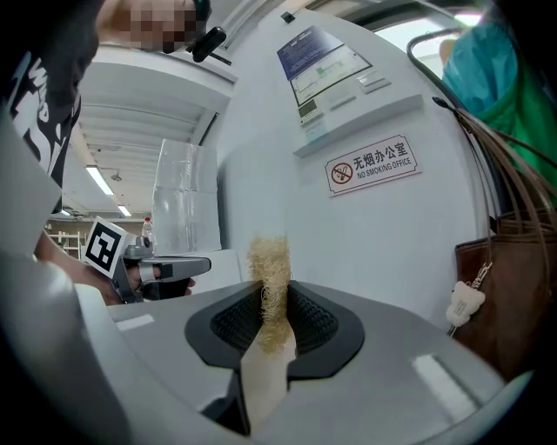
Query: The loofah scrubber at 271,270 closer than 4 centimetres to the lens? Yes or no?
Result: no
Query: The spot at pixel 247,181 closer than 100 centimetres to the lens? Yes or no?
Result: yes
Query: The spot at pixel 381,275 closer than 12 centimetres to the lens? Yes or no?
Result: no
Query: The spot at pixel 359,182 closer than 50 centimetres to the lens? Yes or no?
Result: yes
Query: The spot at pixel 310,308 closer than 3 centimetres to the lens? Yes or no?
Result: no
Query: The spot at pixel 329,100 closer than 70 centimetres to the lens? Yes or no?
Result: yes
